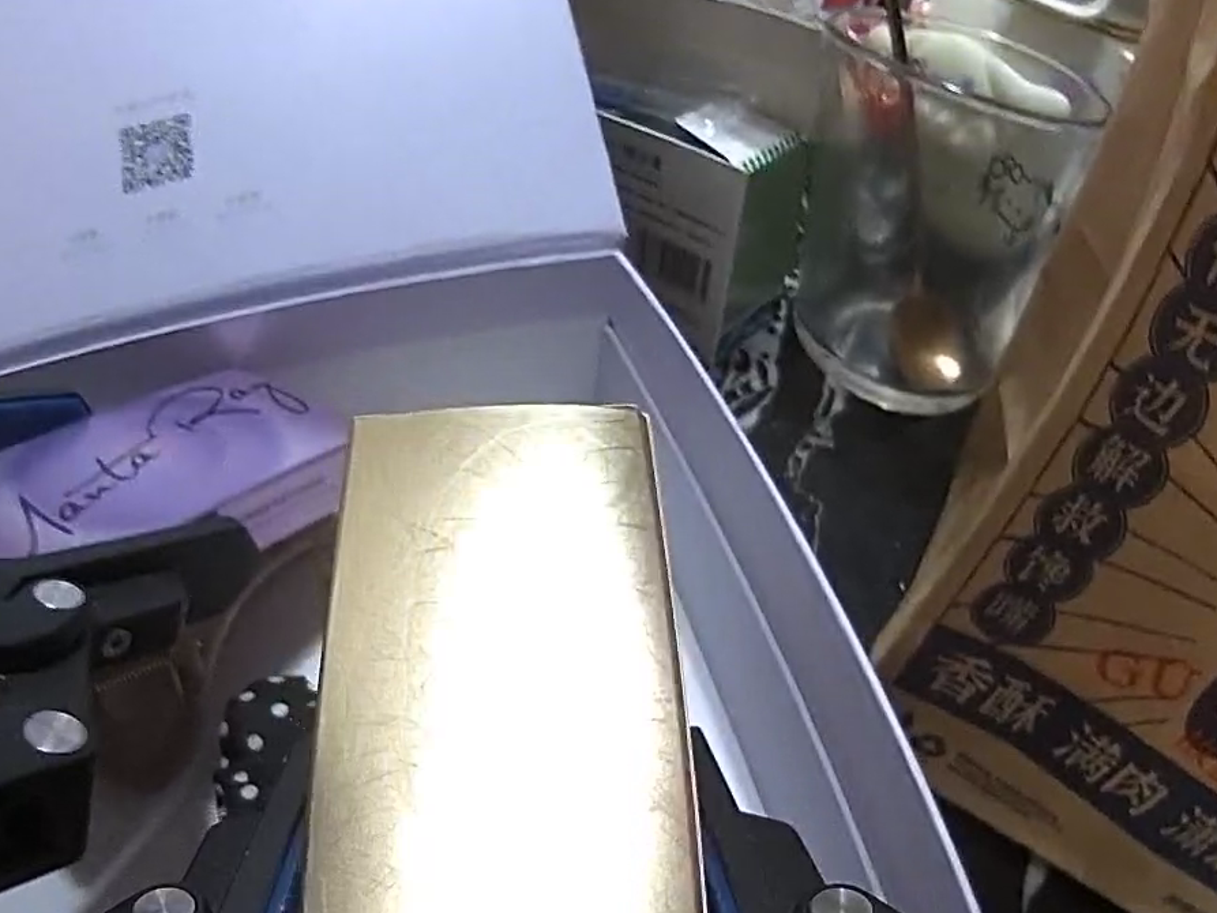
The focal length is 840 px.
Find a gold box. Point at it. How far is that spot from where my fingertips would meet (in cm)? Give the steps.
Where the fingertips would meet: at (507, 755), depth ~ 12.9 cm
Gold box: at (502, 765), depth ~ 9.2 cm
Forward = object depth - fingertip depth = 9.2 - 12.9 = -3.7 cm
Right of the fingertips ~ -0.1 cm
Down from the fingertips ~ -0.9 cm
Total distance = sqrt(forward**2 + right**2 + down**2) = sqrt((-3.7)**2 + (-0.1)**2 + (-0.9)**2) = 3.8 cm
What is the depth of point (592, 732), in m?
0.094
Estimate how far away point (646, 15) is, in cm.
21.3
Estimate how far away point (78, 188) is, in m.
0.180
